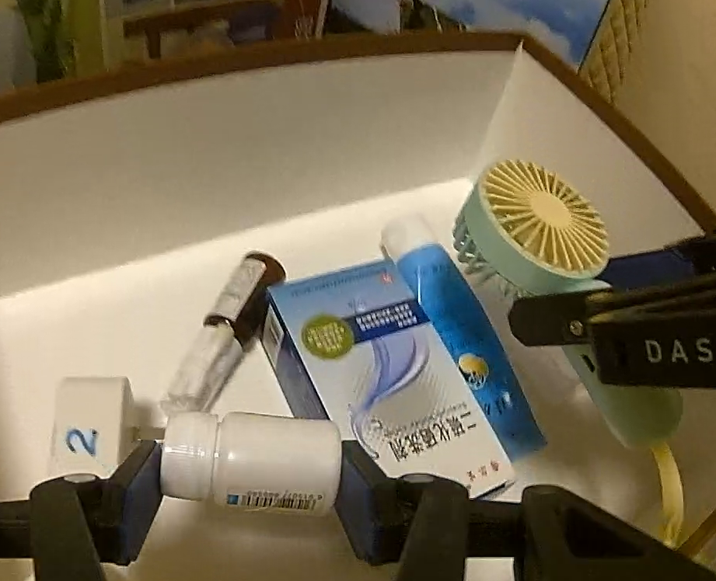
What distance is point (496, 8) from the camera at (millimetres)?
324
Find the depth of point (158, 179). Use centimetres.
25.5
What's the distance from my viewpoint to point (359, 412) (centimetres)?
22.2
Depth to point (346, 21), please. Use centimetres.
38.8
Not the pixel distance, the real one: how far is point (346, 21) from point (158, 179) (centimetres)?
21.3
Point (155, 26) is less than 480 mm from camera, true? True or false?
true
